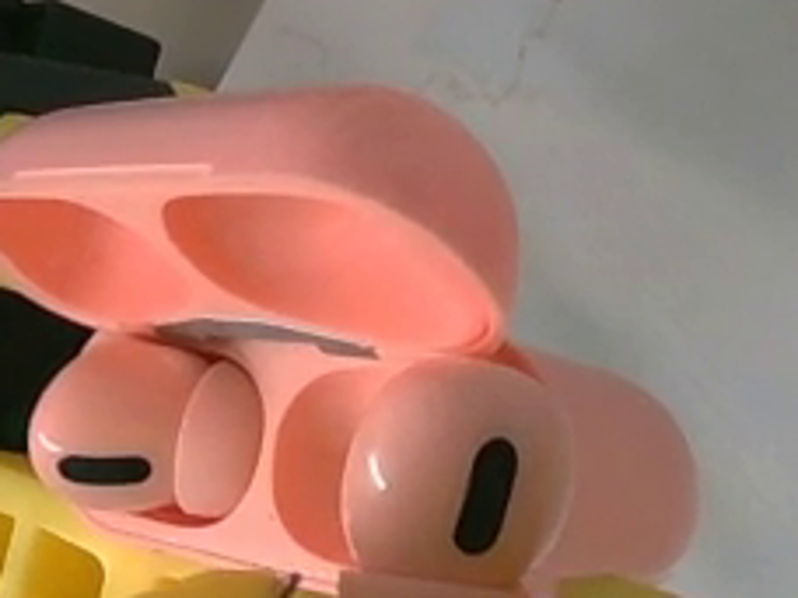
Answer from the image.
Q1. Depth of the lid from the viewer, in centimeters?
A1. 9.8cm

Q2. Estimate the distance from the camera to the small salmon-pink stemmed earbud @ [145, 424]. Use centimeters.
A2. 11.3cm

Q3. To grasp the small salmon-pink stemmed earbud @ [145, 424], what opening width is needed, in centimeters?
A3. 1.9cm

